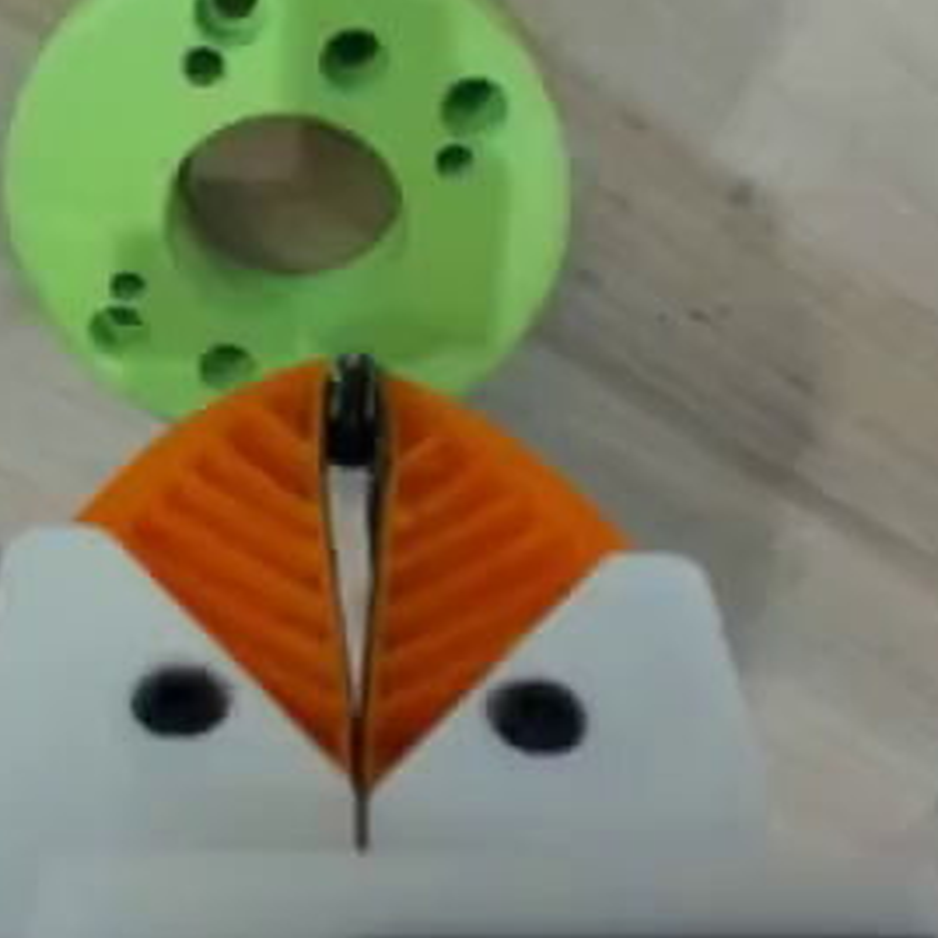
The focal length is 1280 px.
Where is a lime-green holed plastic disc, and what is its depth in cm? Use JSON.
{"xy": [285, 12], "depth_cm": 18.3}
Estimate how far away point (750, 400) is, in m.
0.243
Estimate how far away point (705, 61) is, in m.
0.203
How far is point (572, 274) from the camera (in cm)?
22.7
